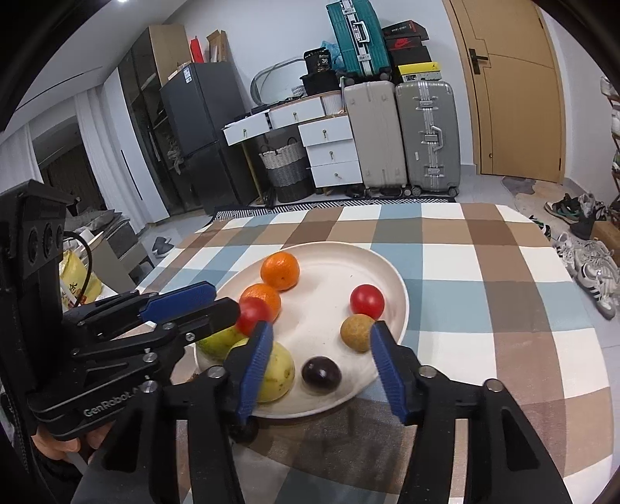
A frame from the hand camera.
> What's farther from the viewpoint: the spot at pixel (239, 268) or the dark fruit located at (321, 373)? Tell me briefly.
I think the spot at pixel (239, 268).
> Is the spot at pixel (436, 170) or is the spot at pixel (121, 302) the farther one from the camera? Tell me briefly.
The spot at pixel (436, 170), it's more distant.
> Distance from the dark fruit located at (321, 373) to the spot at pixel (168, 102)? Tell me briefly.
Close to 2.397 meters.
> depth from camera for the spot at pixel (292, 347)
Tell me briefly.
Approximately 0.195 meters.
